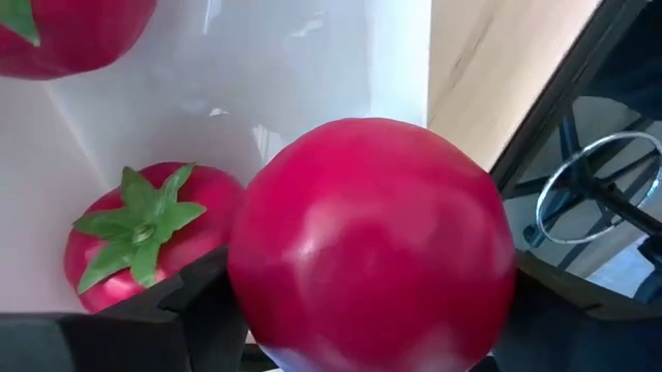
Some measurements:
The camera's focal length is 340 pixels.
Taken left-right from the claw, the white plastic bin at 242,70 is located 0.05 metres left.
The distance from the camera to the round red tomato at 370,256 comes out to 0.06 metres.
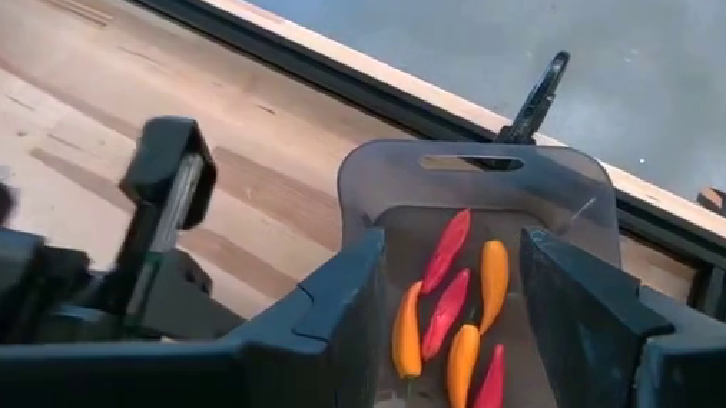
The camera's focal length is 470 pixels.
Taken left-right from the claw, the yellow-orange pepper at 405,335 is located 0.02 metres left.
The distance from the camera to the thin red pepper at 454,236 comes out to 0.29 metres.
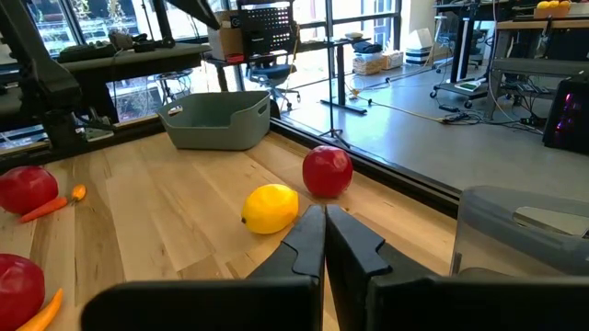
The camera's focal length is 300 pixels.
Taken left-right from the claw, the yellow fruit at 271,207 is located 0.04 metres left.
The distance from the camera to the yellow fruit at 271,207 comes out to 0.32 metres.
